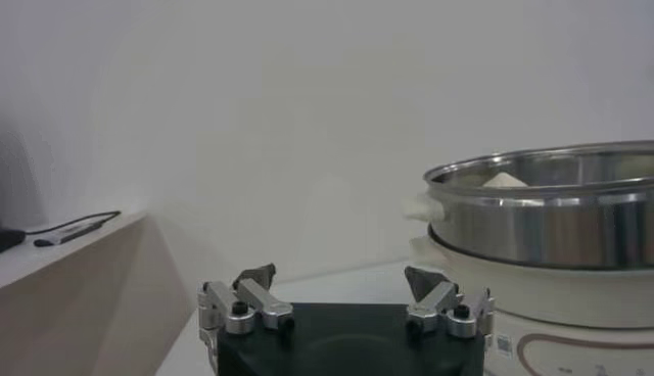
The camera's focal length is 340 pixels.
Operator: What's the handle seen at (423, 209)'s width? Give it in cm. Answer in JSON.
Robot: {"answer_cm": 4.7}
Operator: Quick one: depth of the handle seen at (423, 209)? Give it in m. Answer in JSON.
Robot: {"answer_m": 0.387}
